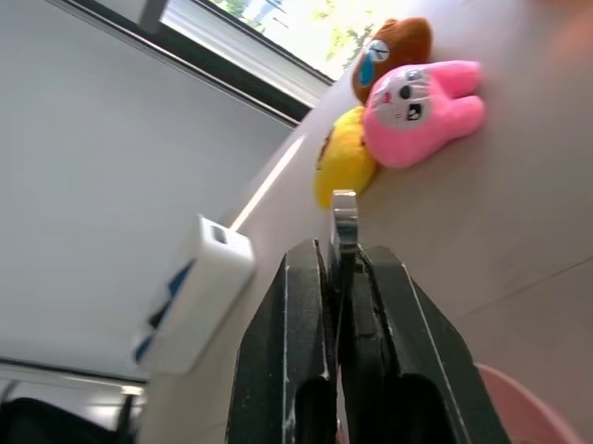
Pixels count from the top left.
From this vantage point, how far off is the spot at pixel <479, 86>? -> 28.5 cm
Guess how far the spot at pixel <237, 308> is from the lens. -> 57.3 cm
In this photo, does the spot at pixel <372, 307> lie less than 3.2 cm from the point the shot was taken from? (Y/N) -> N
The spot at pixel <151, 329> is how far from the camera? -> 59.1 cm
